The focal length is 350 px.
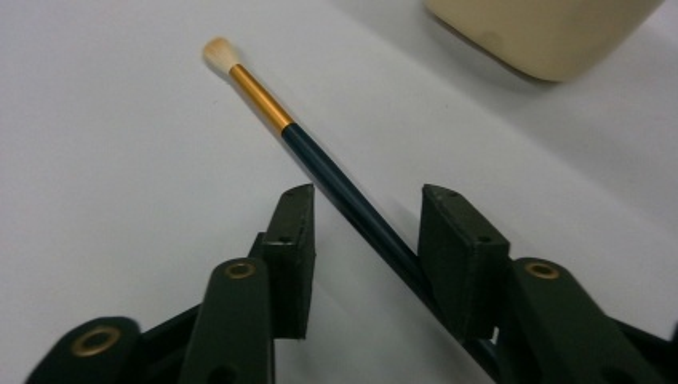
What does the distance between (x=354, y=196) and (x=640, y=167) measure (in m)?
0.105

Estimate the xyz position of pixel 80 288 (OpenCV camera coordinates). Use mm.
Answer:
(-74, 28, 99)

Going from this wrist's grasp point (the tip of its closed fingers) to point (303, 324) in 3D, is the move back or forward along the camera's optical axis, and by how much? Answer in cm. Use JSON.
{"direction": "back", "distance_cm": 4.0}

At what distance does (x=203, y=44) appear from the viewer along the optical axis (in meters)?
0.143

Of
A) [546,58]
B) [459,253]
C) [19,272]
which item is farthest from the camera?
[546,58]

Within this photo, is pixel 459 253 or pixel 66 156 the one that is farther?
pixel 66 156

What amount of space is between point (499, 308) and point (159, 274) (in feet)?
0.299

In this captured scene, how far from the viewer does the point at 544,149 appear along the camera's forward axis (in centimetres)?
12.6

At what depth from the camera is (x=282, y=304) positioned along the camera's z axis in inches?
2.78

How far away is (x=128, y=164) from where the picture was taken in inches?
4.62

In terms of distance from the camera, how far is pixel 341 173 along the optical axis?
0.117m

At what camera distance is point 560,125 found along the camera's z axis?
131 mm

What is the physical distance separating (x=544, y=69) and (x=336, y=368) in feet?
0.409

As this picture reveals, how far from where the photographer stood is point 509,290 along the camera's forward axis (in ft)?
0.216

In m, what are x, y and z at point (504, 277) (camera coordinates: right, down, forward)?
(0.033, 0.017, 0.069)

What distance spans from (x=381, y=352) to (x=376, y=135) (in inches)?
2.82

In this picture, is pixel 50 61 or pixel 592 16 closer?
pixel 592 16

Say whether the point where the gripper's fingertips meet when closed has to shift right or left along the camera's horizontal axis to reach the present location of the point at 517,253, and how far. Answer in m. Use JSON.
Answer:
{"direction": "right", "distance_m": 0.047}

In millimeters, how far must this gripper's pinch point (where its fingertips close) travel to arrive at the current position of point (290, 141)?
36

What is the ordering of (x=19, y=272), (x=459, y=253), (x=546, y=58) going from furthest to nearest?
1. (x=546, y=58)
2. (x=19, y=272)
3. (x=459, y=253)

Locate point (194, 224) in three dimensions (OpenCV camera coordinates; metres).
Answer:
(-0.045, 0.010, 0.109)

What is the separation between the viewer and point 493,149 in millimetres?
125

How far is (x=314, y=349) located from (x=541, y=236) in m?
0.079

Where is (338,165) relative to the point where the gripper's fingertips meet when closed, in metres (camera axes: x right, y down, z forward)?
(-0.009, -0.016, 0.008)

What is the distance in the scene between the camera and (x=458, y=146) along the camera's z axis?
0.125 m
